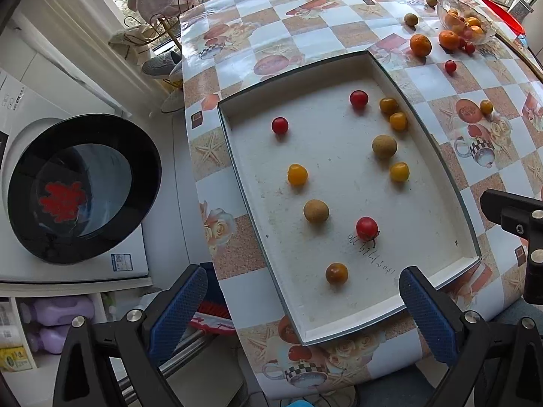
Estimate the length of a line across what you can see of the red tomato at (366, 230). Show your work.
True span: about 2.4 cm
Endpoints: (364, 217), (369, 240)
Apparent span = sqrt((369 - 364)^2 + (240 - 217)^2) = 24 px
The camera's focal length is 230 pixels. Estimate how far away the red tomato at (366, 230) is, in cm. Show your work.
Depth = focal length * true span / apparent span = 230 * 2.4 / 24 = 23.0 cm
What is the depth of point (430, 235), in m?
0.233
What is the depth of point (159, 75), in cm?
74.0
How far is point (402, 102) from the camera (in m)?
0.243
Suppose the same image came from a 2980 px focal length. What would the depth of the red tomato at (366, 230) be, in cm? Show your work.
Depth = focal length * true span / apparent span = 2980 * 2.4 / 24 = 298.0 cm
